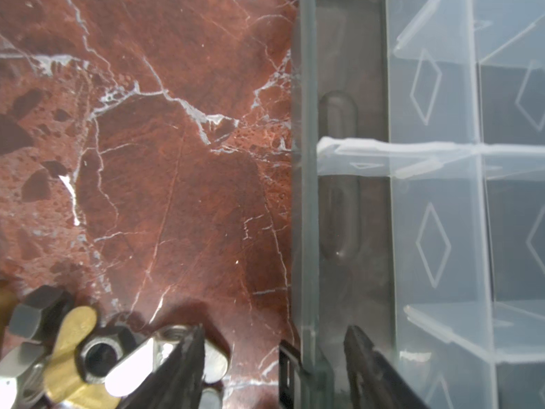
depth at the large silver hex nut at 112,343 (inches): 4
